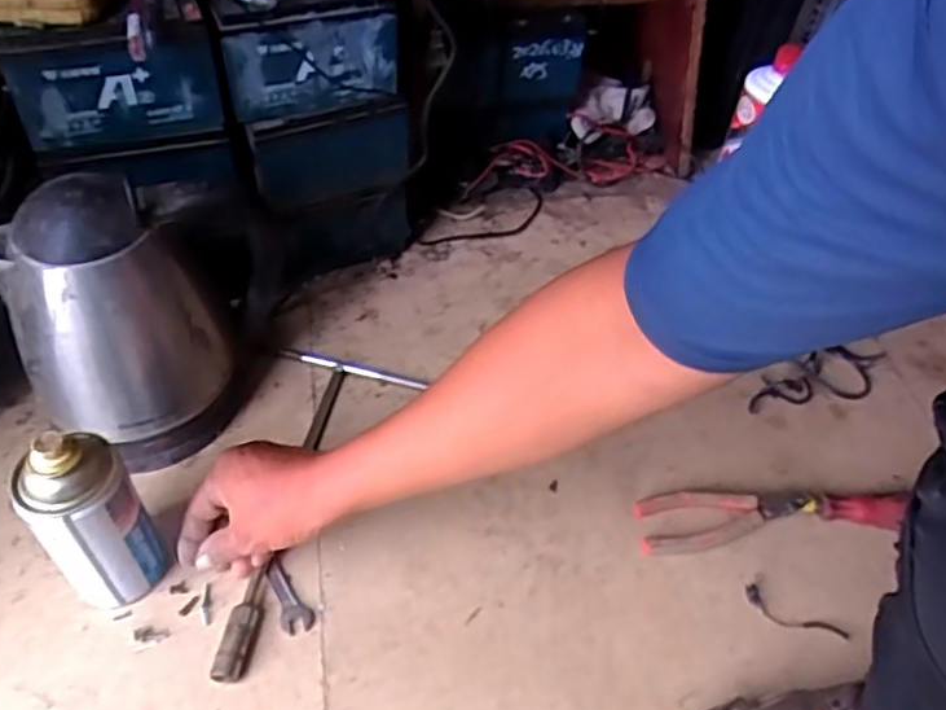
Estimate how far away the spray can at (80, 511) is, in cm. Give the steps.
Edges: (34, 438), (150, 593)
Physical size ≈ 13.4 cm
Size in pixels = √((150 − 34)² + (593 − 438)²) = 194 px
Focal length ≈ 780 px
Distance = focal length × physical size / size in pixels = 780 × 13.4 / 194 = 53.9 cm
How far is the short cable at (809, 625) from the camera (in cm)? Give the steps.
Edges: (744, 585), (849, 642)
Physical size ≈ 9.5 cm
Size in pixels = √((849 − 744)² + (642 − 585)²) = 119 px
Distance = focal length × physical size / size in pixels = 780 × 9.5 / 119 = 62.3 cm
